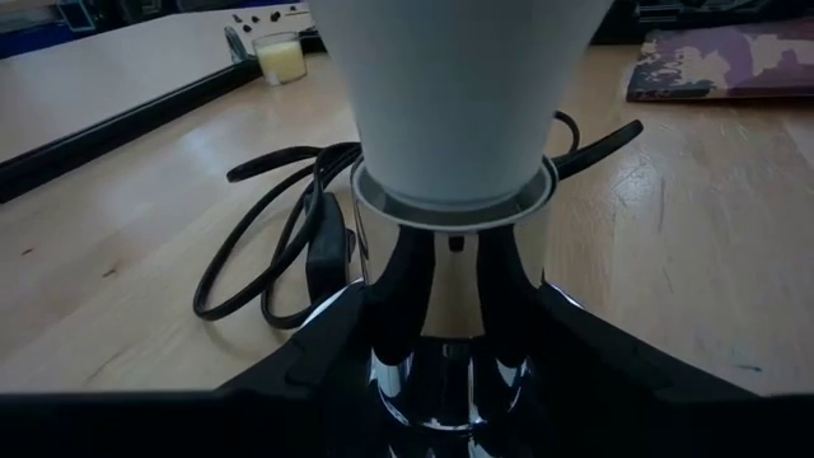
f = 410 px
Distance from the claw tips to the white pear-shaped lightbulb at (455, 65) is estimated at 68 mm.
